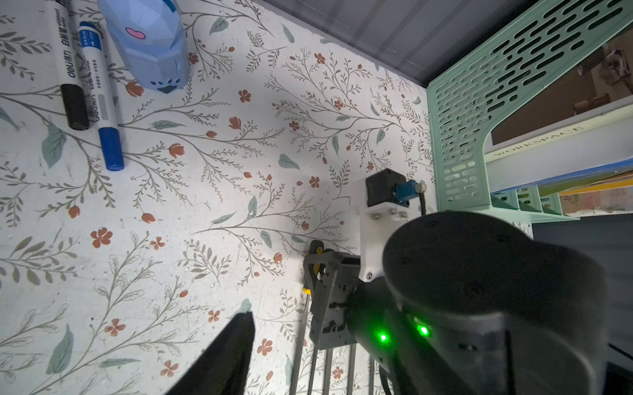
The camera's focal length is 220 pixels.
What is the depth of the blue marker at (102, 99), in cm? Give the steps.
Physical span ≈ 14.1 cm
Edges: (87, 21), (116, 170)
Apparent span = √((116 - 87)² + (170 - 21)²) = 152 px
Distance = focal length · physical span / apparent span = 220 · 14.1 / 152 = 20.4 cm
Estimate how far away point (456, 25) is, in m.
0.363
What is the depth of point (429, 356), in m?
0.066
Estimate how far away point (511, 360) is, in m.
0.081
